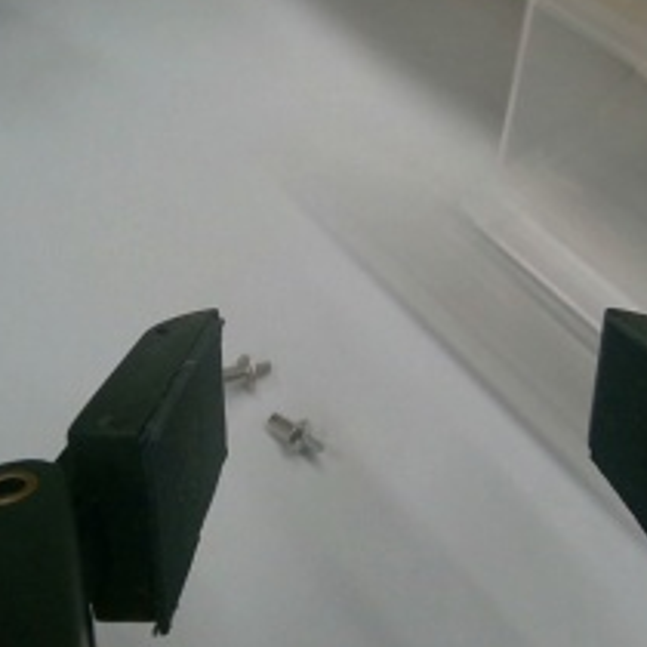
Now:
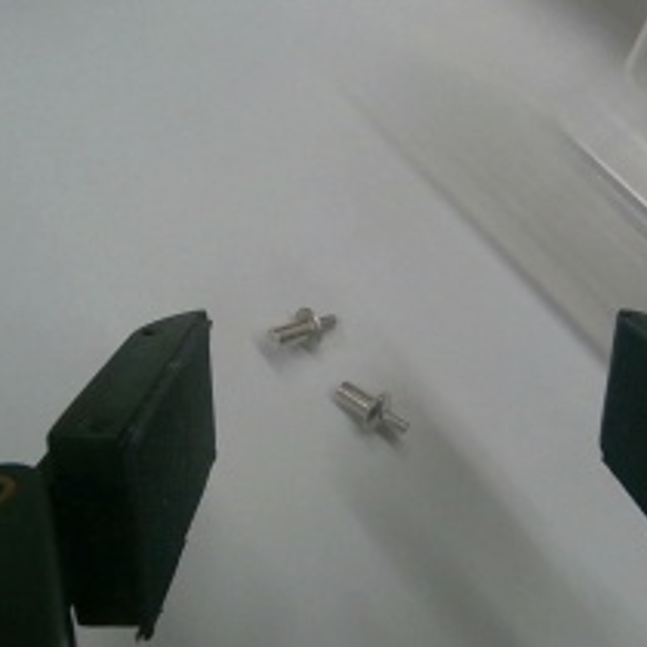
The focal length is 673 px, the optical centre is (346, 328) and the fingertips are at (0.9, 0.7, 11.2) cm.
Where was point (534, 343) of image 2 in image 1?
[435, 383]
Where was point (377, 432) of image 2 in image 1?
[300, 454]
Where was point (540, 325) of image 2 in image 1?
[441, 368]
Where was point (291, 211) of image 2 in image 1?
[237, 279]
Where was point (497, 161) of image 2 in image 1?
[408, 239]
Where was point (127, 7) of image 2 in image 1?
[114, 117]
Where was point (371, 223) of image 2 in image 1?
[302, 288]
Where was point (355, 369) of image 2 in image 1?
[286, 404]
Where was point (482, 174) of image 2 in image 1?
[395, 249]
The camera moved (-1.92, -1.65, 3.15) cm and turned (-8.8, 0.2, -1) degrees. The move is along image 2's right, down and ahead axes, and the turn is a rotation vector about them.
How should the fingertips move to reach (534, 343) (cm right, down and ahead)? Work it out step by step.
Same point in image 1: (435, 383)
Lens distortion: small
With the camera's turn undone = (435, 383) rotated by (8.8, -0.2, 1) degrees = (432, 281)
Parallax in x = 432 - 534 = -102 px
Pixels from centre = 432 - 346 = 86 px
Depth = (focal length × move right - pixels from centre × move ahead) / parallax = (673 × (-1.92) - 86 × 3.15) / (-102) = (-1292.16 - 270.9) / (-102) = -1563.06 / (-102) = 15.3 cm
Right of the camera = (x - centre x) × depth / focal length = (534 - 346) × 15.3 / 673 = 4.3 cm
Down from the camera = (y - centre y) × depth / focal length = (343 - 328) × 15.3 / 673 = 0.3 cm
From the fingertips = (right, down, depth) - fingertips = (4.3, 0.3, 15.3) - (0.9, 0.7, 11.2) = (3.4, -0.4, 4.1) cm
Between the fingers? no
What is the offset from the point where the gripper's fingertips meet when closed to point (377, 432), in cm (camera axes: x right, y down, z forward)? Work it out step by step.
Same point in image 1: (300, 454)
Lens distortion: small
With the camera's turn undone = (300, 454) rotated by (8.8, -0.2, 1) degrees = (297, 348)
Parallax in y = 348 - 432 = -84 px
Pixels from centre = 348 - 328 = 20 px
Depth = (focal length × move down - pixels from centre × move ahead) / parallax = (673 × (-1.65) - 20 × 3.15) / (-84) = (-1110.45 - 63) / (-84) = -1173.45 / (-84) = 14.0 cm
Right of the camera = (x - centre x) × depth / focal length = (377 - 346) × 14.0 / 673 = 0.6 cm
Down from the camera = (y - centre y) × depth / focal length = (432 - 328) × 14.0 / 673 = 2.2 cm
From the fingertips = (right, down, depth) - fingertips = (0.6, 2.2, 14.0) - (0.9, 0.7, 11.2) = (-0.3, 1.5, 2.8) cm
Between the fingers? no
